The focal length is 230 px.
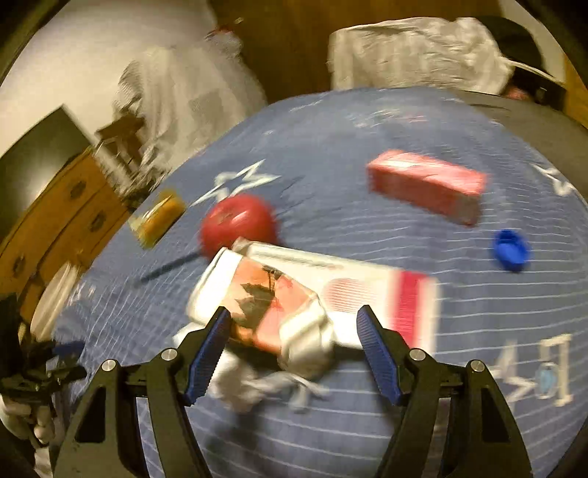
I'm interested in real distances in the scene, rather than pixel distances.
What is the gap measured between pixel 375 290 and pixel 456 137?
1.311 ft

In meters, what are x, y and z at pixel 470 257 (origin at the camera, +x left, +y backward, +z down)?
(-0.153, -0.151, 0.004)

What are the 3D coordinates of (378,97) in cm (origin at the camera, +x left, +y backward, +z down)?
(-29.7, -61.3, -54.0)

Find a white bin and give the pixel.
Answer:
(55, 294)

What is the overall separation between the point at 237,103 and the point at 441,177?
1.71m

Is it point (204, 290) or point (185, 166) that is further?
point (185, 166)

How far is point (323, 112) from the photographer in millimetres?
571

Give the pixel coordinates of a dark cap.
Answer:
(525, 48)

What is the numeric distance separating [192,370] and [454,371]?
0.10 m

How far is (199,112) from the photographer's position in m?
1.10

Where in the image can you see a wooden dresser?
[55,220]

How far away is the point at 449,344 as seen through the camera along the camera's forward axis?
113 millimetres

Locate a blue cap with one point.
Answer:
[511,250]

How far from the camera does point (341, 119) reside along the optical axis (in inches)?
18.84

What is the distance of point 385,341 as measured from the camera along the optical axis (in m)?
0.08

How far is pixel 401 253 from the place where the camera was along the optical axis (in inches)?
7.00

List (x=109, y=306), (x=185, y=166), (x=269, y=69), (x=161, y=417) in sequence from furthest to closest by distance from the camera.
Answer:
(x=269, y=69) > (x=185, y=166) > (x=109, y=306) > (x=161, y=417)

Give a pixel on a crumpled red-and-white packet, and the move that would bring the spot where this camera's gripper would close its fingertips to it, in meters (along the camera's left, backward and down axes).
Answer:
(272, 294), offset (0.012, 0.010, -0.014)

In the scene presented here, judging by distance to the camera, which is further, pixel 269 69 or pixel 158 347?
pixel 269 69

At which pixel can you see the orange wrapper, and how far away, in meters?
[159,217], 0.304 meters

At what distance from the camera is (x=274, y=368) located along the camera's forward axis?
12.0cm

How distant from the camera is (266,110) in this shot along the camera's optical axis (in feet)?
2.81

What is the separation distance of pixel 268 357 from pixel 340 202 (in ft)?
0.61
